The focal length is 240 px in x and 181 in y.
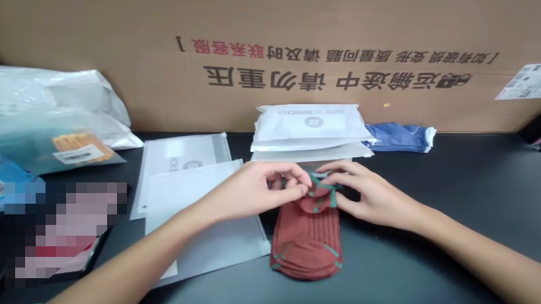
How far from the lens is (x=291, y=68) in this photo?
1.170ft

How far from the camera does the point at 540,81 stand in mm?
373

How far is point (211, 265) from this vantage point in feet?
0.999

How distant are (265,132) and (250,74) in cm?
12.4

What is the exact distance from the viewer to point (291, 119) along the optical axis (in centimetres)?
38.7

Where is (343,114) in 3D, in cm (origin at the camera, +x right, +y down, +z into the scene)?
(12.5, -8.6, 39.0)

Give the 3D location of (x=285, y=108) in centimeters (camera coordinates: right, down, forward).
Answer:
(2.7, -10.0, 40.5)

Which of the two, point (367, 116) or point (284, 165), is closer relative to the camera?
point (284, 165)

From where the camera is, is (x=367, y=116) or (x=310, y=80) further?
(x=367, y=116)

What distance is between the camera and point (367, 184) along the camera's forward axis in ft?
0.987

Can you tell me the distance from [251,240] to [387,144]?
0.328 m

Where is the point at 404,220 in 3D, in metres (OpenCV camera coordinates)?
(0.163, 0.110, 0.275)

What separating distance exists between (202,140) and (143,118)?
125mm

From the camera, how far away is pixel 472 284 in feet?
0.876

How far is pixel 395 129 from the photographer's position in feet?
1.547

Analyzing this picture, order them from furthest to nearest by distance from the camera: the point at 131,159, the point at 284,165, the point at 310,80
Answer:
the point at 131,159, the point at 310,80, the point at 284,165

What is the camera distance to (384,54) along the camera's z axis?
334 millimetres

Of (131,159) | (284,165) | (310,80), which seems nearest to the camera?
(284,165)

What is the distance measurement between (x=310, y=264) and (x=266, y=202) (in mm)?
101

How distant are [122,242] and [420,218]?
0.367m

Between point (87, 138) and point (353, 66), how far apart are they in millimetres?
428

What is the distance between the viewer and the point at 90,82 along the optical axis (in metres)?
0.393
